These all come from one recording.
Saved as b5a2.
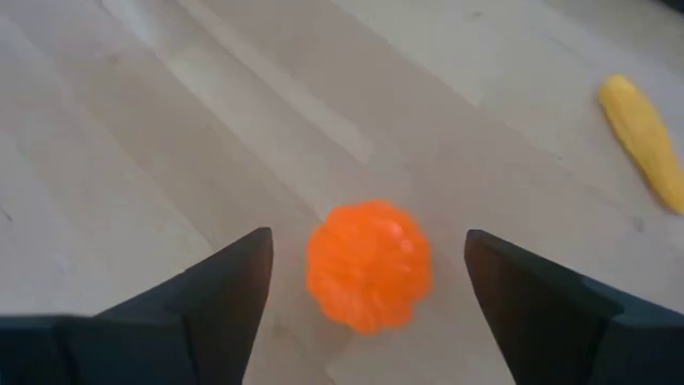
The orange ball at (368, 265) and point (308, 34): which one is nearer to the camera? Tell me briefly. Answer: The nearer one is the orange ball at (368, 265).
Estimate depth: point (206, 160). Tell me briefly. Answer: About 7.5 inches from the camera.
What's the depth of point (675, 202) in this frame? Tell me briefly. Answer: Its depth is about 5.9 inches.
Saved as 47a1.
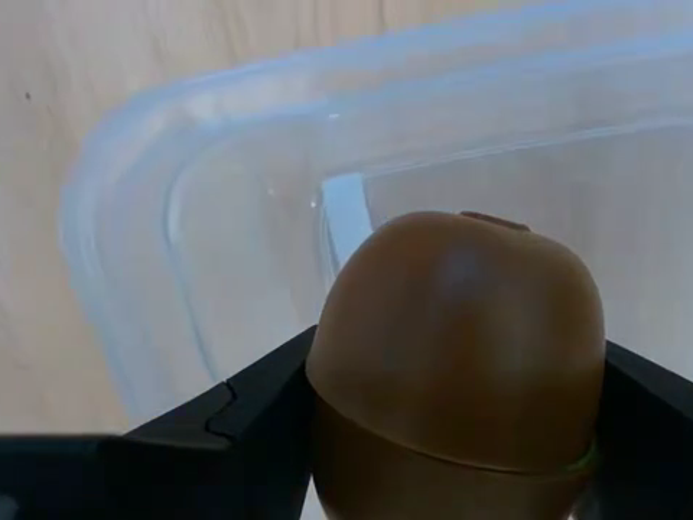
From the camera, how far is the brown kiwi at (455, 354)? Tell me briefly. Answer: Depth: 2.7 inches.
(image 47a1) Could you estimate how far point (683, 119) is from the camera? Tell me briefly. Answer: Maybe 4.7 inches.
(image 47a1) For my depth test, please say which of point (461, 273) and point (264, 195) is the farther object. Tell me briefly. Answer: I think point (264, 195).
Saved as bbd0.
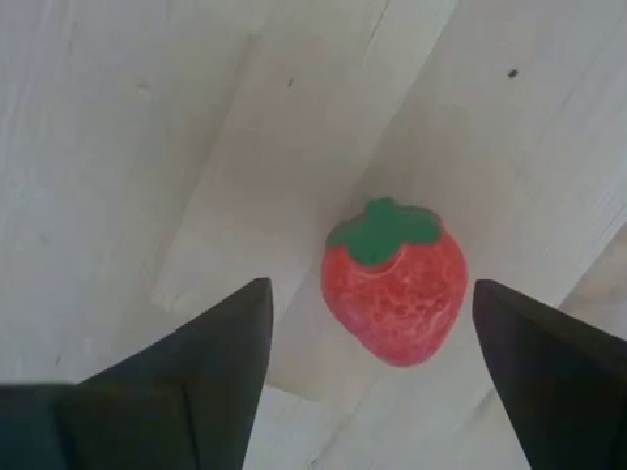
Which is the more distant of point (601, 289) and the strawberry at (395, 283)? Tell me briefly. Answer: I think point (601, 289).
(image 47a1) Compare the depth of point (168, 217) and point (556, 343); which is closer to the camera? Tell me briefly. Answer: Should be point (556, 343).
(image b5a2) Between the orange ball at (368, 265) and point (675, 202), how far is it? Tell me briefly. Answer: approx 5.4 inches
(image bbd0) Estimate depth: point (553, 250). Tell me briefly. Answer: Estimated at 6.0 inches.
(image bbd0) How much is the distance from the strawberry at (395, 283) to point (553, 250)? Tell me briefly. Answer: Somewhere around 3.1 inches.
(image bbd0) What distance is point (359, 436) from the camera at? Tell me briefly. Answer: 7.2 inches.
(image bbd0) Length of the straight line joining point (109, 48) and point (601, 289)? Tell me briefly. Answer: Straight line: 7.4 inches.
